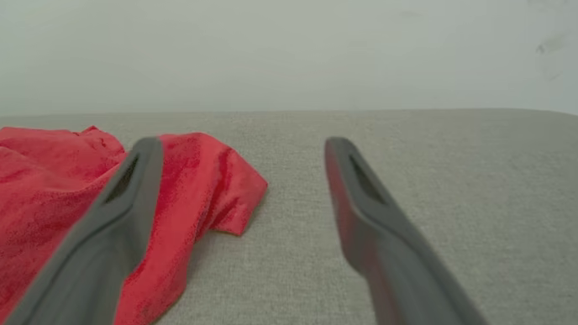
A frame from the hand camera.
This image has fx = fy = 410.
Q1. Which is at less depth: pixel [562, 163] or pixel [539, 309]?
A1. pixel [539, 309]

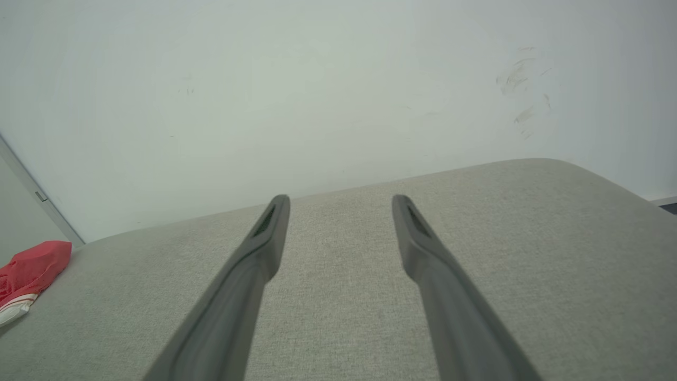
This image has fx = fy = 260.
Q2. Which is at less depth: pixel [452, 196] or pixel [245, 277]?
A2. pixel [245, 277]

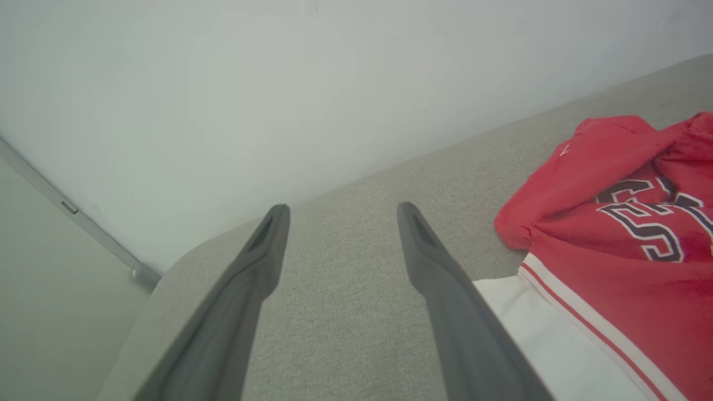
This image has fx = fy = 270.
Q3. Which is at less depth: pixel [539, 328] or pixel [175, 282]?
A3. pixel [539, 328]

